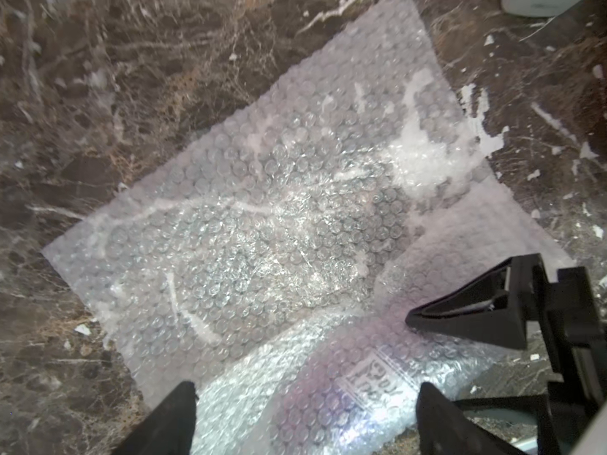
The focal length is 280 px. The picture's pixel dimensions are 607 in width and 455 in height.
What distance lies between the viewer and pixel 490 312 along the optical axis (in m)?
0.15

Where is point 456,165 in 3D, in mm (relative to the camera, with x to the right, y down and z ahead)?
(120, -45, 223)

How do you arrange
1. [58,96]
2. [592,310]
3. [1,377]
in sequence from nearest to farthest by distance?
[592,310]
[58,96]
[1,377]

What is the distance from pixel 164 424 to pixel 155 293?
0.529ft

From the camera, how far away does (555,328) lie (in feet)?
0.49

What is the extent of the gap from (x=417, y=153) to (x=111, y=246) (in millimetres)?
236

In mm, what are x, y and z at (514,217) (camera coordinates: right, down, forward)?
(175, -8, 234)

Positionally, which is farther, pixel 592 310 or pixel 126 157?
pixel 126 157

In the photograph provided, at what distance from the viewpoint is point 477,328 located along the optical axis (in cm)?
15.7

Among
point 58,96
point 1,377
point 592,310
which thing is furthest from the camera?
point 1,377

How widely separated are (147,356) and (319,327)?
0.14 metres

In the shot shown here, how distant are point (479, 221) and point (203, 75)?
234mm

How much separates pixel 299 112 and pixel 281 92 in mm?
18

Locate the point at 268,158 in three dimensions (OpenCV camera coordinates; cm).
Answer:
(-2.5, -4.7, 20.9)

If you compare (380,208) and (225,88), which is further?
(380,208)

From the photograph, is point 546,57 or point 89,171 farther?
point 546,57

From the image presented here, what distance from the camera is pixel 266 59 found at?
199 millimetres

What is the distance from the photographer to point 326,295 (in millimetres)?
227

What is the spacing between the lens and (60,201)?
0.20 m

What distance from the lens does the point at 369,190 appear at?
21.9 centimetres

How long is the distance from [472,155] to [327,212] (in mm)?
122

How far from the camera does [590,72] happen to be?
22.5cm

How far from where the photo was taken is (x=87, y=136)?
19.5 centimetres
